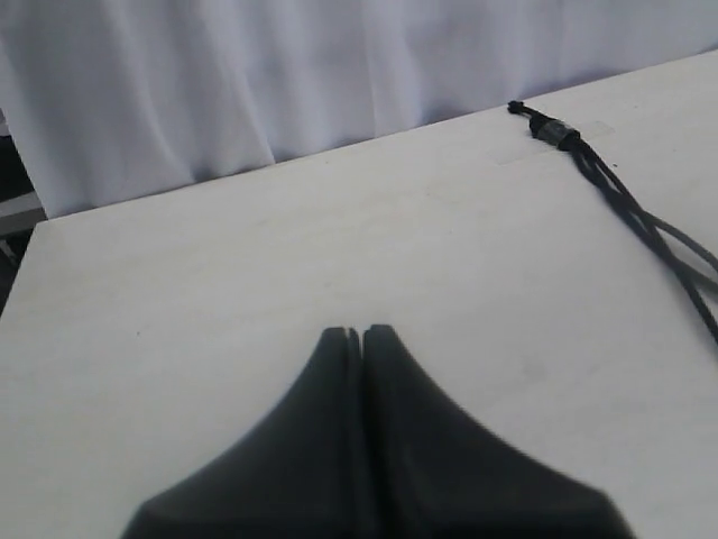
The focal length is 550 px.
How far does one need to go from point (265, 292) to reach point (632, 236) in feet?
1.025

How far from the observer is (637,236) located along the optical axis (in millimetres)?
463

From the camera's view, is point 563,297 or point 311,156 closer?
point 563,297

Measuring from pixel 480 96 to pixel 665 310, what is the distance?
386mm

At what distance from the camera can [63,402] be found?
40.9cm

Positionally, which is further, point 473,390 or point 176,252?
point 176,252

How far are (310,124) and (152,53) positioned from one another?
18.4 centimetres

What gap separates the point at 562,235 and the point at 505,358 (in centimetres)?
15.2

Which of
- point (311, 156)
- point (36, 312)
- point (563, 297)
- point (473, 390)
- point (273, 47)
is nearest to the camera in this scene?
point (473, 390)

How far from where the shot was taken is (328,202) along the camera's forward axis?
1.895ft

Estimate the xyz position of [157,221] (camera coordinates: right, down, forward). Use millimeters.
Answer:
(-214, -24, 597)

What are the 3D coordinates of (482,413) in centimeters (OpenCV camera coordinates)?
(7.9, 10.6, 34.8)

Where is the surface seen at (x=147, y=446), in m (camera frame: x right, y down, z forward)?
(-0.138, 0.133, 0.367)

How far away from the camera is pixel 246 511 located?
0.054m

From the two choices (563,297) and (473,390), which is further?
(563,297)

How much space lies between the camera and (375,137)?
0.685m

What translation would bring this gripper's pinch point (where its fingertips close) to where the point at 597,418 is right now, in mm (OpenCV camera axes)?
(142, 72, 214)

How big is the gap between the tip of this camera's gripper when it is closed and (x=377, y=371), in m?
0.027

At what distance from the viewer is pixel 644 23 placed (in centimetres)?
69.9

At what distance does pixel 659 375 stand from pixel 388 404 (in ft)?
1.089

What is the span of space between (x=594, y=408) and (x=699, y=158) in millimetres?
330

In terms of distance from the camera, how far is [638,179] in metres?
0.527

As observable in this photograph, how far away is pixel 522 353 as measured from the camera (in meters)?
0.382

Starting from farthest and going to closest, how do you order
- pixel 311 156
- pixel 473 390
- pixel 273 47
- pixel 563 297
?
1. pixel 311 156
2. pixel 273 47
3. pixel 563 297
4. pixel 473 390

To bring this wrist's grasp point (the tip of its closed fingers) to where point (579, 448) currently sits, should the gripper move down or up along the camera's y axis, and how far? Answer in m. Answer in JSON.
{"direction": "down", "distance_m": 0.085}

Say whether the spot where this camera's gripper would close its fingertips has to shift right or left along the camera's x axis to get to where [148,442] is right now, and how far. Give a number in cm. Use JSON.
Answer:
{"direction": "left", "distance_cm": 13.9}

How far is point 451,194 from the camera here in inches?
21.83
